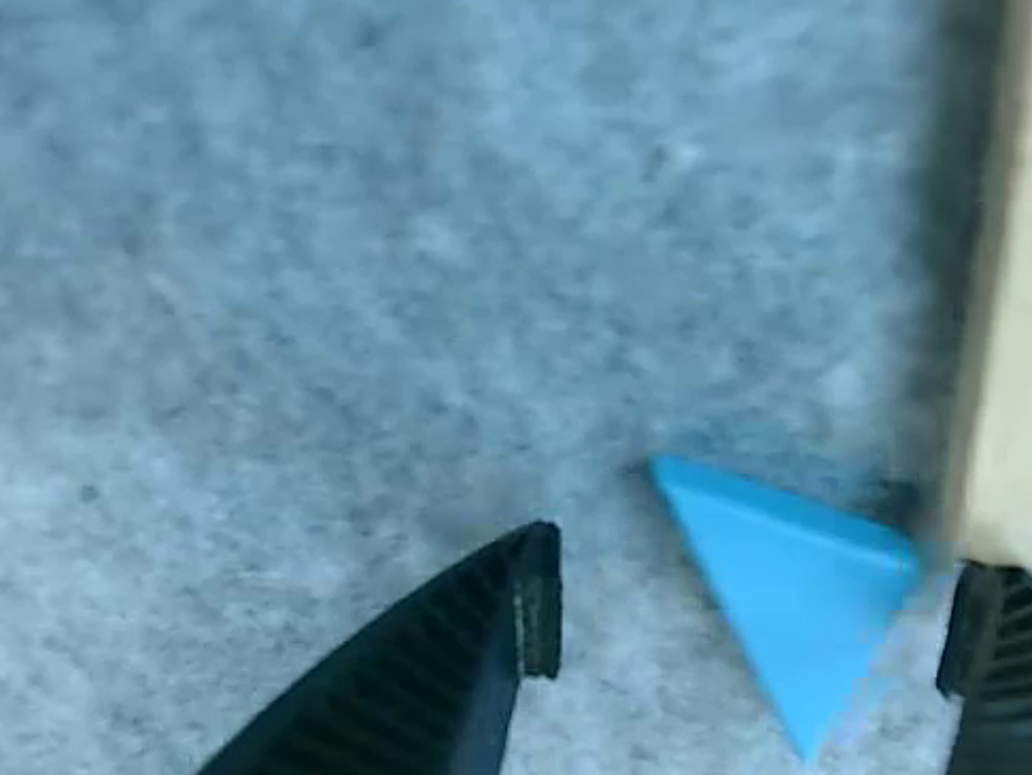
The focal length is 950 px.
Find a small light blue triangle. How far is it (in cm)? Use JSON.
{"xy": [801, 578], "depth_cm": 11.5}
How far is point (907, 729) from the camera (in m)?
0.132
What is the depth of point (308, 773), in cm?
8.2
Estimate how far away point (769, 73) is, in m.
0.097
